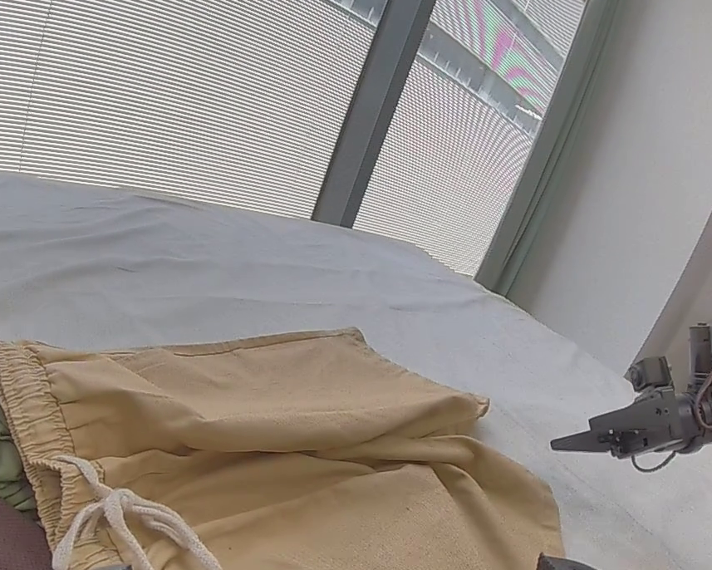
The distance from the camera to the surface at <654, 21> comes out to one hundred seventy-three centimetres.
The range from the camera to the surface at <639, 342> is one hundred eighty-one centimetres.
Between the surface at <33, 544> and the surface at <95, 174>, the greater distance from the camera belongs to the surface at <95, 174>.
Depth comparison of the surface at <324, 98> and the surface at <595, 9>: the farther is the surface at <595, 9>.
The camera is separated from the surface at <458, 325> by ninety centimetres.
